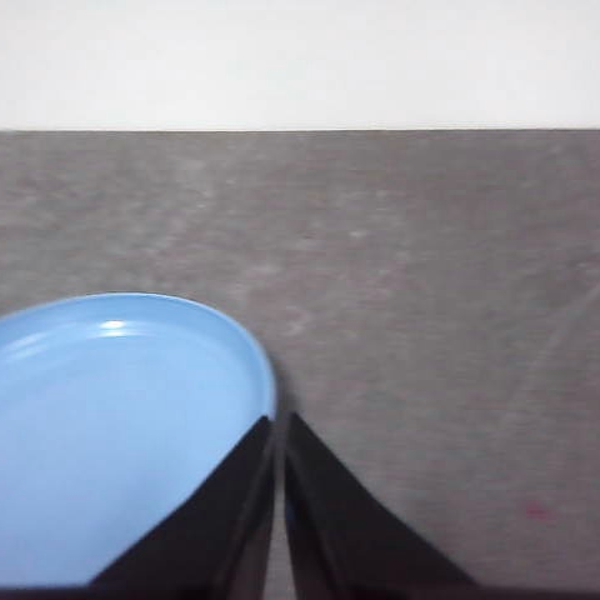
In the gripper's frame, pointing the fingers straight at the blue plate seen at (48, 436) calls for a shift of 11.7 cm left and 9.8 cm down.
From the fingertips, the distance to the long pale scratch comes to 29.2 cm.
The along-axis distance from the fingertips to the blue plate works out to 13.9 cm.
